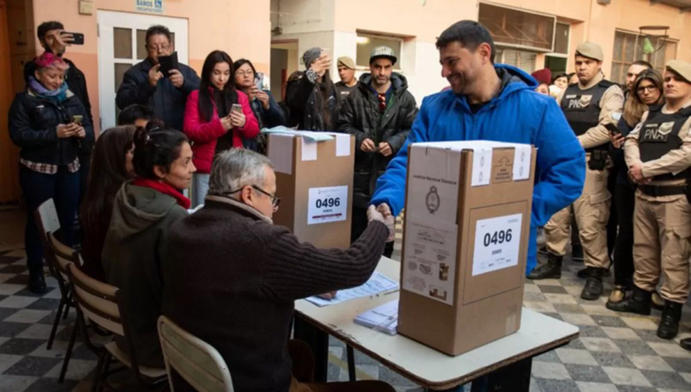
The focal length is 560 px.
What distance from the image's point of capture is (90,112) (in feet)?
15.1

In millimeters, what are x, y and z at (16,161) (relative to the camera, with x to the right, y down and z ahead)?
(-3764, -399, 6434)

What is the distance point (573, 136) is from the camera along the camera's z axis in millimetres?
2125

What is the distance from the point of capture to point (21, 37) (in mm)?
6012

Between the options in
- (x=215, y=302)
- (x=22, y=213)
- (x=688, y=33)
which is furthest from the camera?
(x=688, y=33)

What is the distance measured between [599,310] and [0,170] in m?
6.38

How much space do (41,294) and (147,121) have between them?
159 centimetres

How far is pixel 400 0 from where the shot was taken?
827 cm

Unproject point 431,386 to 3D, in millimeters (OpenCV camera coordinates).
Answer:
(218, 483, 1424)

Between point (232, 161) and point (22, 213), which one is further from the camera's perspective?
point (22, 213)

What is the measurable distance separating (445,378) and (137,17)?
5.17 m

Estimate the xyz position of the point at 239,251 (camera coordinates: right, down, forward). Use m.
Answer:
(-0.29, 0.15, 1.53)

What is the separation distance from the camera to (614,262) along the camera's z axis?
14.3 ft

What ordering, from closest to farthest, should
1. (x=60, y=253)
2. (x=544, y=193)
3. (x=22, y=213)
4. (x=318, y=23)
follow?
(x=544, y=193), (x=60, y=253), (x=22, y=213), (x=318, y=23)

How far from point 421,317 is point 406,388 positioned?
57.1 inches

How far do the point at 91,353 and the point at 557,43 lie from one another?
10730 millimetres

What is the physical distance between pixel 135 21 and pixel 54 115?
1918 mm

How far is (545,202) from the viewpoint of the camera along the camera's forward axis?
2.05 metres

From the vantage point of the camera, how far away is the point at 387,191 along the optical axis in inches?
83.0

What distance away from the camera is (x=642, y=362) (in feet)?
10.9

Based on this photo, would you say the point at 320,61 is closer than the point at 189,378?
No

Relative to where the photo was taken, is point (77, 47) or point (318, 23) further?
point (318, 23)

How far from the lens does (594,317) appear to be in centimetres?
400
